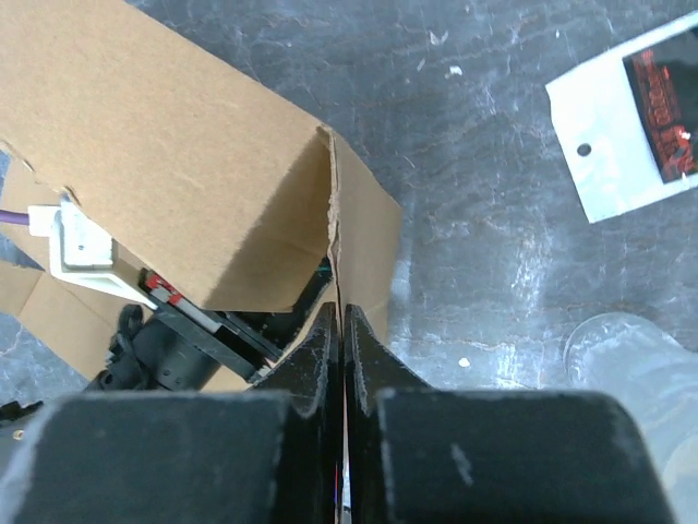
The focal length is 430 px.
* **greater camera distance (the point at 33,355, the point at 203,358):** the point at 33,355
* **depth of the point at 675,176:** 254 mm
* **more distant: the point at 84,159 or the point at 666,170:** the point at 666,170
* **measured depth of the point at 638,90:** 251 mm
* **Euclidean the point at 675,176–the point at 33,355:** 566 mm
* **Euclidean the point at 70,183–the point at 203,358:** 156 mm
* **camera range to the point at 70,183:** 126 mm
